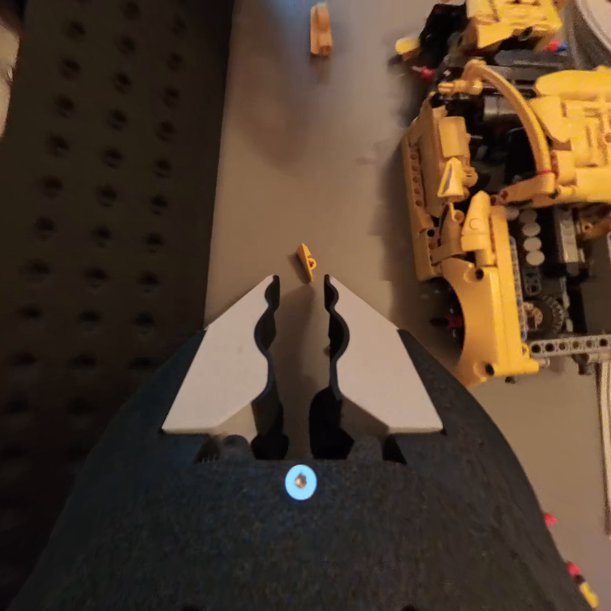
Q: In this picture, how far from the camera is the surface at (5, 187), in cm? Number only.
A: 12.3
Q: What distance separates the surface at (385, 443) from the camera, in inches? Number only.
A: 2.5
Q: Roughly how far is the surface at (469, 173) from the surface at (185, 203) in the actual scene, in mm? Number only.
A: 157
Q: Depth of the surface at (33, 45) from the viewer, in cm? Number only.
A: 13.0
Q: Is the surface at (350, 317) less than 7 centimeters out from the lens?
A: No
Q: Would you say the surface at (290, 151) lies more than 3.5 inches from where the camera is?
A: Yes
